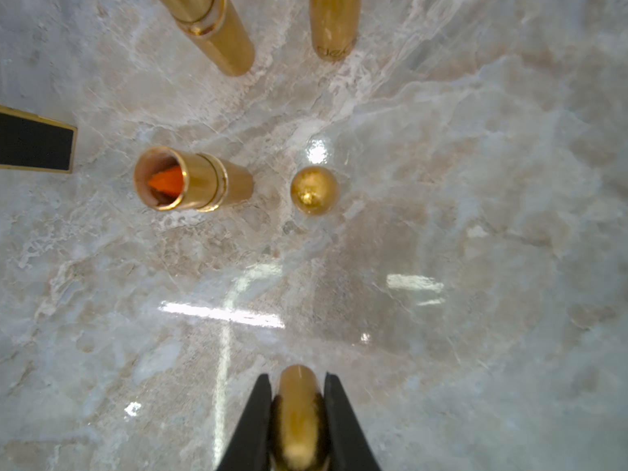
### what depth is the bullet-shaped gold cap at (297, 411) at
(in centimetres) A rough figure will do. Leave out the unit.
7

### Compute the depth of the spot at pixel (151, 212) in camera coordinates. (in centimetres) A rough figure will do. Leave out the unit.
14

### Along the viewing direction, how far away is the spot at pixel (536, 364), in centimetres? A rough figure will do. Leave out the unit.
13

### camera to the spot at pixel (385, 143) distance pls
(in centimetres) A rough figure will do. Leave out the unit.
12

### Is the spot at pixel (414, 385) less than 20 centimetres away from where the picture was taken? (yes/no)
yes

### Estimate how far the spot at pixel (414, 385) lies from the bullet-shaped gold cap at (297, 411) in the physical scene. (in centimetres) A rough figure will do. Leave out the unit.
9

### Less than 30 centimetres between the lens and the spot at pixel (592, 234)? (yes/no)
yes

